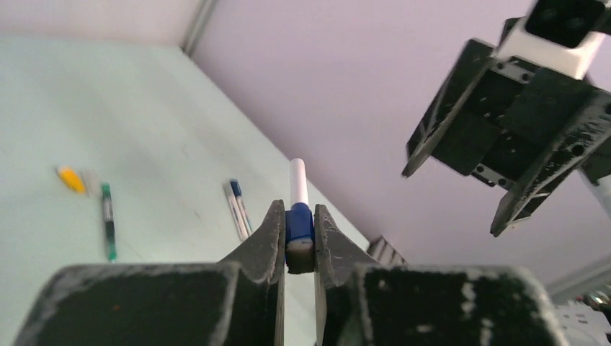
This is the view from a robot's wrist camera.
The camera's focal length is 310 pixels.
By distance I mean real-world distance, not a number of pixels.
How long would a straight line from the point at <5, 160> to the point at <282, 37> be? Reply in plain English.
Just about 0.572 meters.
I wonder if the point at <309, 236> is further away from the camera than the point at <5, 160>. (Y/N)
N
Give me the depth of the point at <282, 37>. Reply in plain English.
Maybe 0.741 meters.
